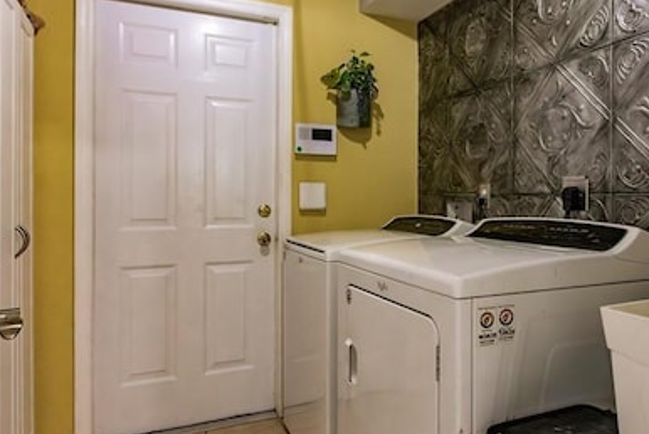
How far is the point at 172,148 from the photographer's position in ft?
8.17

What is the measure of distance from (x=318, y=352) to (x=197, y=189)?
1.09 m

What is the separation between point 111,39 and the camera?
239cm

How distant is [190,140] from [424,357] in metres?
1.75

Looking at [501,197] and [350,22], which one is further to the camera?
[350,22]

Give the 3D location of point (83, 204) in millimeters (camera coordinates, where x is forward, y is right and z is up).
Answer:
(2347, -1055, 63)

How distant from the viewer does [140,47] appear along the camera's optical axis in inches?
95.8

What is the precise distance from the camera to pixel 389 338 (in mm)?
1383

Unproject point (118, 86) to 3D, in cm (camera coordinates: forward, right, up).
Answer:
(241, -94, 62)

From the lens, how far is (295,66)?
261 cm

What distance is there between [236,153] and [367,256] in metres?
1.27

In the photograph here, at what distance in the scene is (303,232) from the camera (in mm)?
2648

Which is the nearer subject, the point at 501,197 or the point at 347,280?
the point at 347,280

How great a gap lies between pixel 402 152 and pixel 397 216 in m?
0.38

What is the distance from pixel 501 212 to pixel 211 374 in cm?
165

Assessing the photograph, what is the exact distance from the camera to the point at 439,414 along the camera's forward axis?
1152 mm

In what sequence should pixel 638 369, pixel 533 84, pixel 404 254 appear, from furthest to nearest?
pixel 533 84
pixel 404 254
pixel 638 369

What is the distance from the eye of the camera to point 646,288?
1.28m

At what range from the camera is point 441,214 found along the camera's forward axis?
2624 mm

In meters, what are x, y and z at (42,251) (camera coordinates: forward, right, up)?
(2.33, -1.20, -0.14)

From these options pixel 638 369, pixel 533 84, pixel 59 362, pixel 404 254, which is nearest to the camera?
pixel 638 369

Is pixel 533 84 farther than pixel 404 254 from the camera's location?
Yes

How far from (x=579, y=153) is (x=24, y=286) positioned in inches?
86.1
